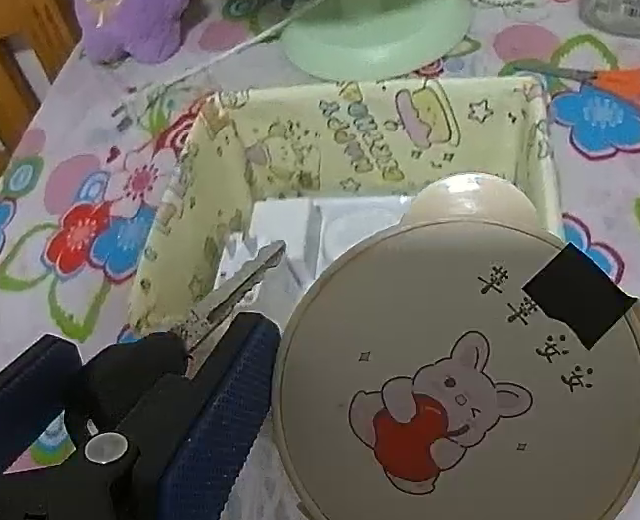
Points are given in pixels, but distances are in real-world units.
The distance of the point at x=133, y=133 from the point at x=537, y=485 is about 19 inches.
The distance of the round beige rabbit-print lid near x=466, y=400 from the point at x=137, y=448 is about 2 inches.
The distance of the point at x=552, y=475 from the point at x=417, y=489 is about 1 inch.
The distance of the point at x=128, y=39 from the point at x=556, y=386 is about 22 inches.
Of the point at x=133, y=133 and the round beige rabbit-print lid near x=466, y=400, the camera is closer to the round beige rabbit-print lid near x=466, y=400.
